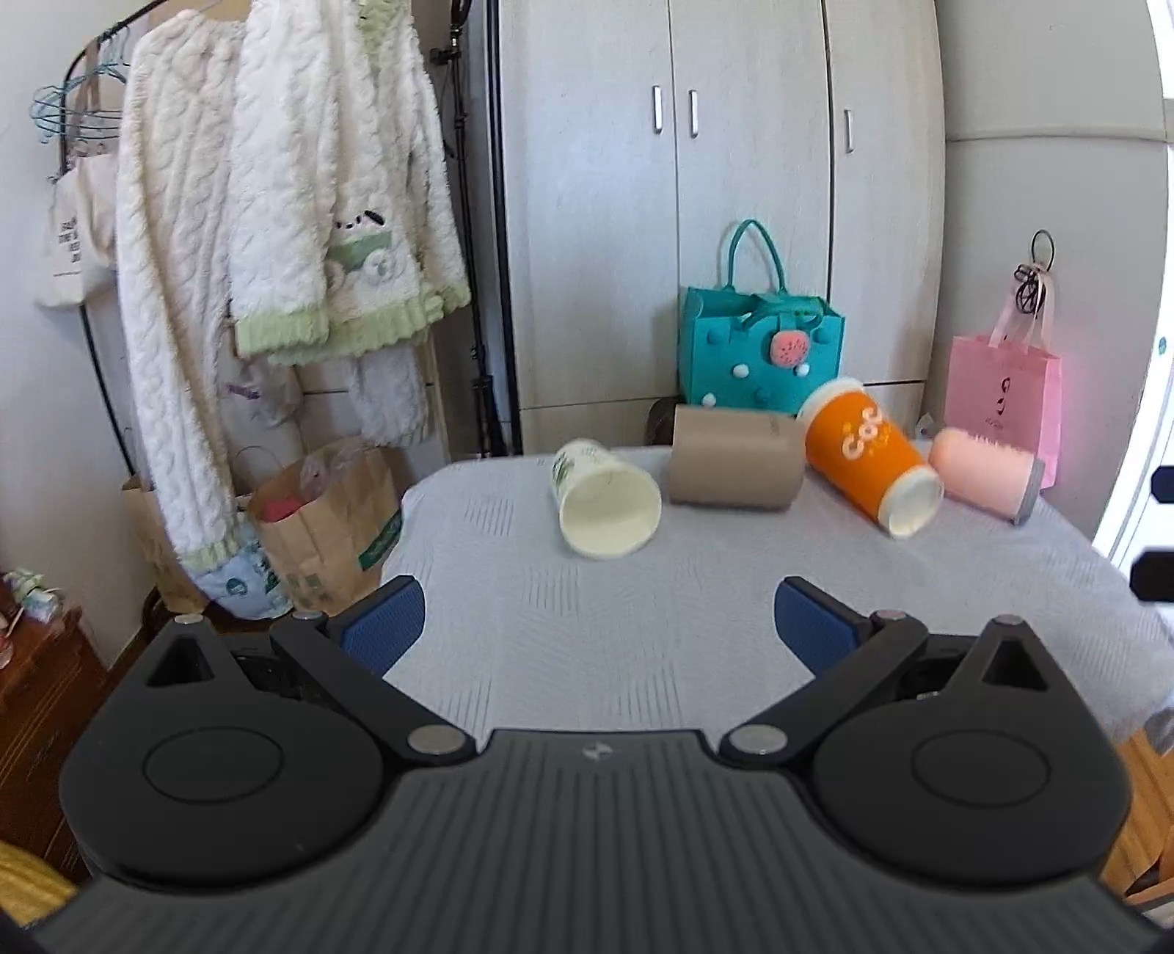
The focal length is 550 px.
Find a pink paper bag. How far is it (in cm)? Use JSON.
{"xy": [1006, 397], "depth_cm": 88.3}
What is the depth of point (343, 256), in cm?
63.4
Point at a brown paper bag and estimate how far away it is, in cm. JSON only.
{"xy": [331, 529], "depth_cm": 92.0}
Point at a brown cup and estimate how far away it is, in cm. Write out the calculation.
Position in the image: (734, 459)
Endpoints: (733, 507), (741, 409)
Size in pixels = √((741 - 733)² + (507 - 409)²) = 98 px
Actual size ≈ 7.6 cm
Depth = focal length · actual size / size in pixels = 550 · 7.6 / 98 = 42.7 cm
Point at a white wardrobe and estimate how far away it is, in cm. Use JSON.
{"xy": [734, 184], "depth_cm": 98.0}
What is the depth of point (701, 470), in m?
0.406
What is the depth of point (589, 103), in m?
0.875
